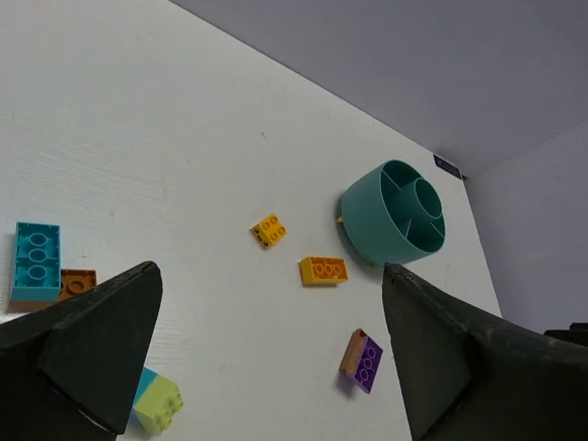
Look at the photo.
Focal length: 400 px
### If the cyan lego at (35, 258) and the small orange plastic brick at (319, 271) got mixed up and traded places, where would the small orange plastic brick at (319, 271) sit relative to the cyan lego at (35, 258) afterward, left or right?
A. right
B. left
B.

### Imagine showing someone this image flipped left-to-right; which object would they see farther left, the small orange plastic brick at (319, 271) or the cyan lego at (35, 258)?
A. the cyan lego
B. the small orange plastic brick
B.

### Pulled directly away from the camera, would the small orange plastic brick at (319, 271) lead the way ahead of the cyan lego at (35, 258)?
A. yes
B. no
A.

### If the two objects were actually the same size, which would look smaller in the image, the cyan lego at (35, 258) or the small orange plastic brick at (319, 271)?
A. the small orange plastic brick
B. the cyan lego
A.

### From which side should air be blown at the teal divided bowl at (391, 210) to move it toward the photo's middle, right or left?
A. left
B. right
B.

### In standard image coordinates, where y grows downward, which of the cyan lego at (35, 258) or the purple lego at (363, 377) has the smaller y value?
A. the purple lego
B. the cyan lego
B.

